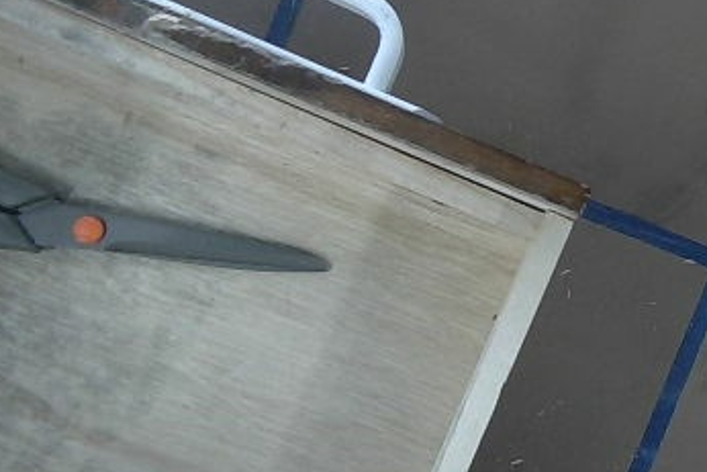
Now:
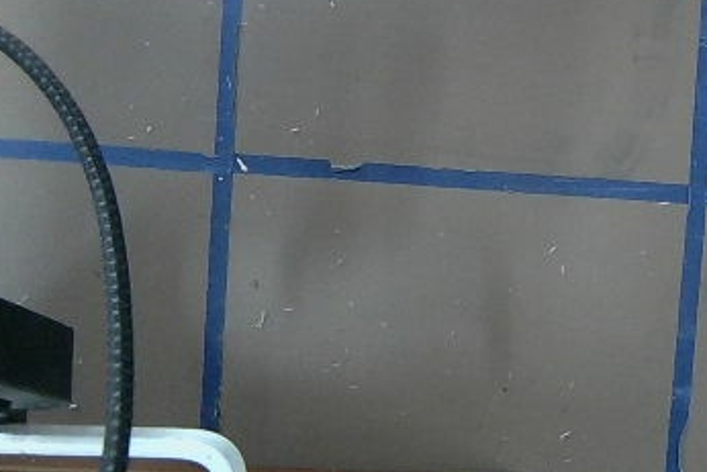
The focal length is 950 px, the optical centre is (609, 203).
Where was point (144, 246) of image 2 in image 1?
hidden
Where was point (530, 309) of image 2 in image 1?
hidden
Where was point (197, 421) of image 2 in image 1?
hidden
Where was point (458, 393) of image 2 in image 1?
hidden
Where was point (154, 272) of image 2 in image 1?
hidden
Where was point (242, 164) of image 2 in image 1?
hidden
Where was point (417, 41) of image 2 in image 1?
[500, 23]
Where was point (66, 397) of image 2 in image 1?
moved
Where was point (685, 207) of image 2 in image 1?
out of view
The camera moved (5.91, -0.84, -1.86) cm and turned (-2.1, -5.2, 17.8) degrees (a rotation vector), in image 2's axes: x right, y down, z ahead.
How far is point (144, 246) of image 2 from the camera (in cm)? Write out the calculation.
Match in image 1: hidden, so can't triangulate
Depth by eye: about 48.9 cm
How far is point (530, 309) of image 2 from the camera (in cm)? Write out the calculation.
Match in image 1: hidden, so can't triangulate
Depth by eye: about 49.3 cm
